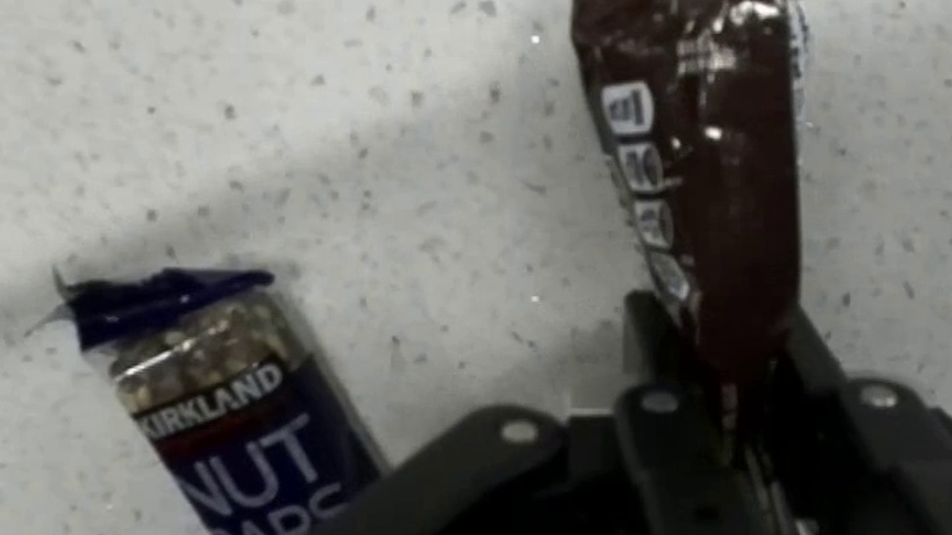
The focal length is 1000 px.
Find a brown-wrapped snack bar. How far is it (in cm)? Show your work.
Pixel: (690, 30)
Opposite edges: (610, 158), (796, 162)
Size in the image = √((796 − 610)² + (162 − 158)²) = 186 px
Actual size ≈ 2.4 cm
Distance from the camera = focal length × actual size ÷ size in the image = 1000 × 2.4 ÷ 186 = 12.9 cm
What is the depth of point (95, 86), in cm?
18.0
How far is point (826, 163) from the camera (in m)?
0.171
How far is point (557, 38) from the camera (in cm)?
16.9
